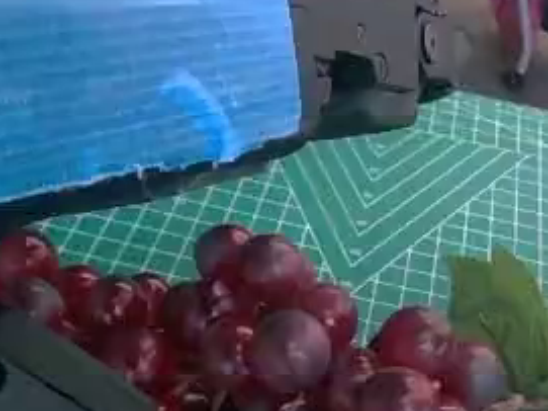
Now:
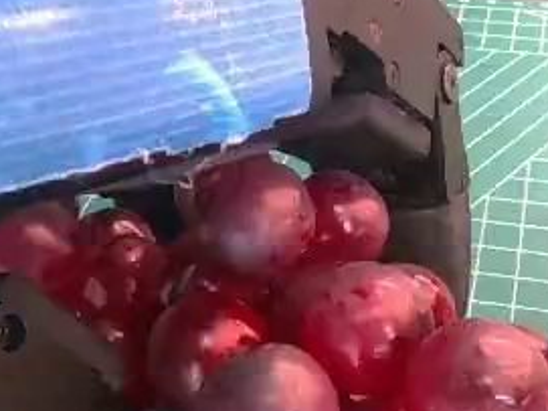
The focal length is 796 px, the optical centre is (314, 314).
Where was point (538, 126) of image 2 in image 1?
[445, 200]
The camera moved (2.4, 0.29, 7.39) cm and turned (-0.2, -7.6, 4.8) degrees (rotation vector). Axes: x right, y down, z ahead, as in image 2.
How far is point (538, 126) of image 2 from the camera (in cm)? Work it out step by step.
Match in image 1: (445, 200)
Lens distortion: small
With the camera's turn undone = (445, 200) rotated by (0.2, 7.6, -4.8) degrees = (546, 178)
Parallax in y = 178 − 126 = 52 px
Pixels from centre = 178 − 314 = -136 px
Depth = (focal length × move down − pixels from centre × move ahead) ÷ parallax = (796 × 0.29 − (-136) × 7.39) ÷ 52 = (230.84 − (-1005.04)) ÷ 52 = 1235.88 ÷ 52 = 23.8 cm
